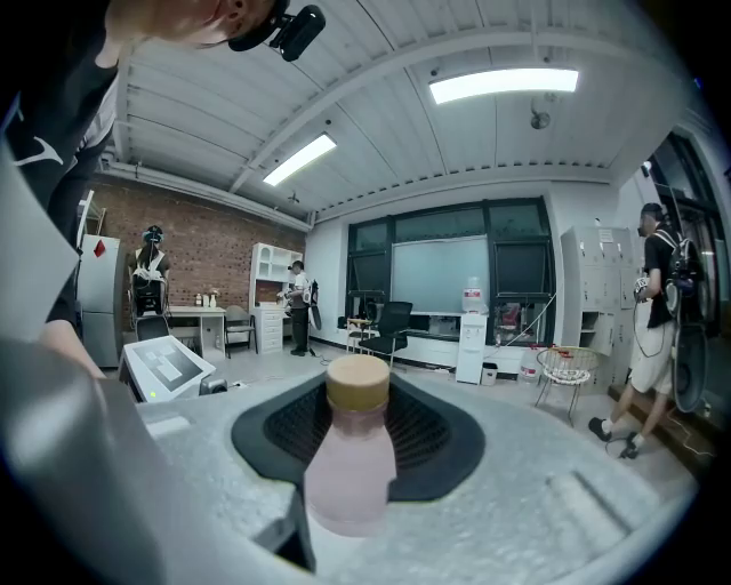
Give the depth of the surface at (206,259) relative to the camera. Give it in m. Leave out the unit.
2.162
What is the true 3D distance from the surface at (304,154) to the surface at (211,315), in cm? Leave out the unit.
226.5
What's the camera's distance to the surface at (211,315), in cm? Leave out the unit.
183.4
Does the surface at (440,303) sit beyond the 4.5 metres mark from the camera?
no
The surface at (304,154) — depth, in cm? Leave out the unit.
149.5
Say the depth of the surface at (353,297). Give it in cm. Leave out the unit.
346.5
